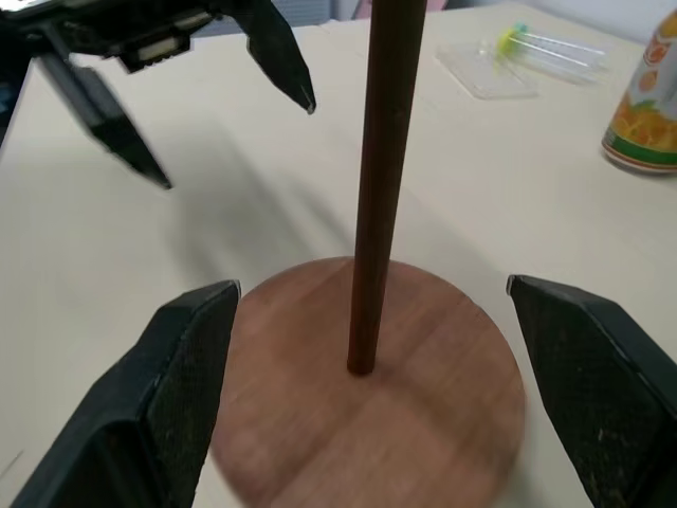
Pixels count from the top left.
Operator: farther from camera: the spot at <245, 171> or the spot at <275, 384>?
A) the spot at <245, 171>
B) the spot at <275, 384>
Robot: A
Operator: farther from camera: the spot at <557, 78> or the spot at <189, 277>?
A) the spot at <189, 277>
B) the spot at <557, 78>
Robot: B
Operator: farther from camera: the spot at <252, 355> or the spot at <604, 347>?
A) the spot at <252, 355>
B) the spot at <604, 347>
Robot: A
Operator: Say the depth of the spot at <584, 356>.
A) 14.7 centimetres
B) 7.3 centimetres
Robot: B
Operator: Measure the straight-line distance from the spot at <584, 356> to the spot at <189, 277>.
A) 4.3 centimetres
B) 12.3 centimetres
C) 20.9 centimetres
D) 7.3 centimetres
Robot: C
